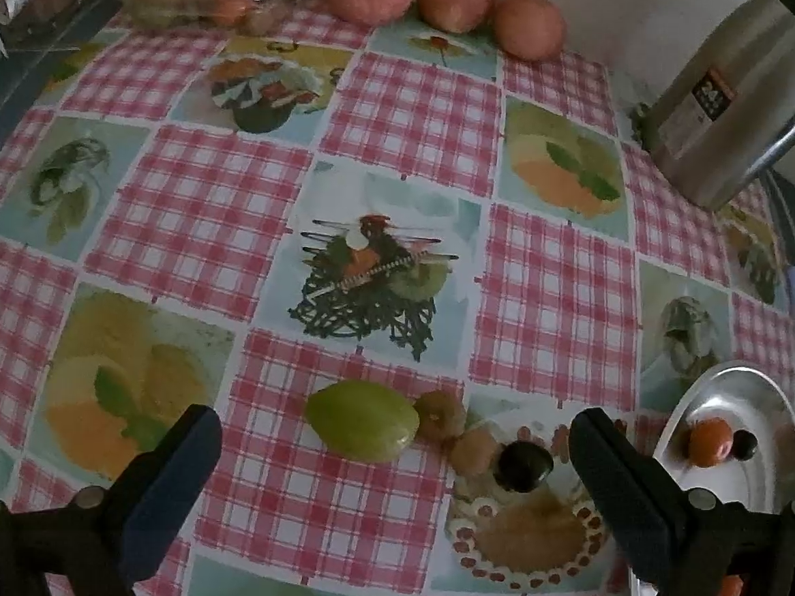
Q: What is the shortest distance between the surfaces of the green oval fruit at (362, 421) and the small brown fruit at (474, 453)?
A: 2.5 cm
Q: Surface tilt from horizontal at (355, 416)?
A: 11 degrees
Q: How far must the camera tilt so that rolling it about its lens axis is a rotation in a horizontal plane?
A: 22 degrees
